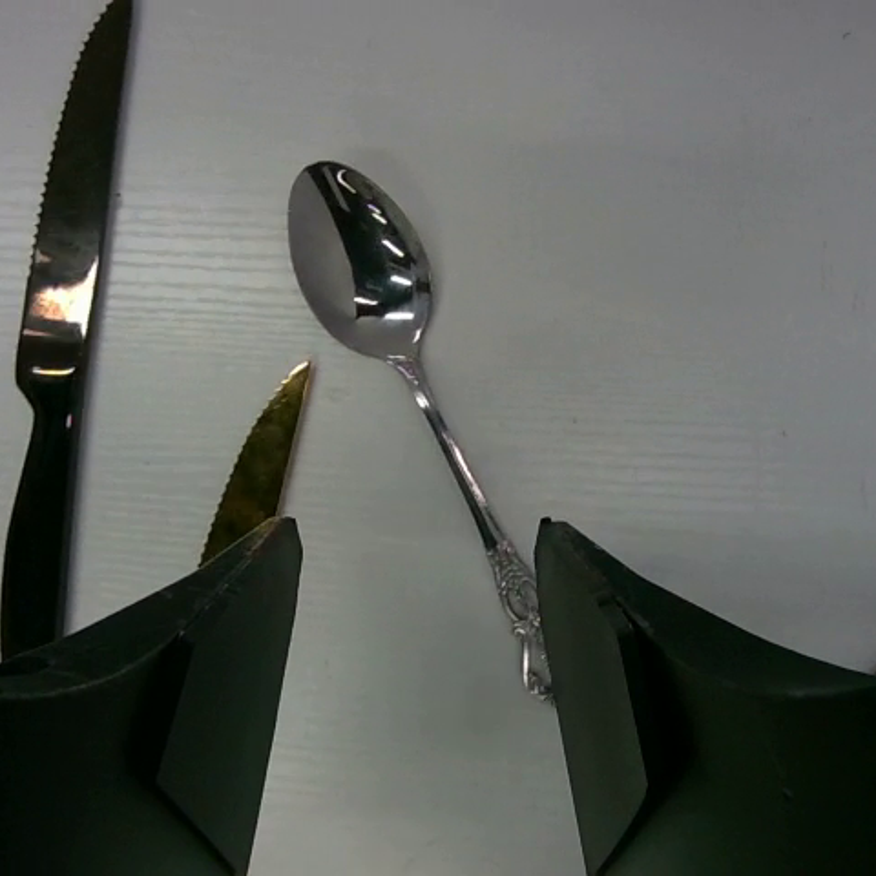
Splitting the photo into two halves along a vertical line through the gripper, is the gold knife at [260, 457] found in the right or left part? left
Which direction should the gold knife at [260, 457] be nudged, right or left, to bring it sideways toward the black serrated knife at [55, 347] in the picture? left
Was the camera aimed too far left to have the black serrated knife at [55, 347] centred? no
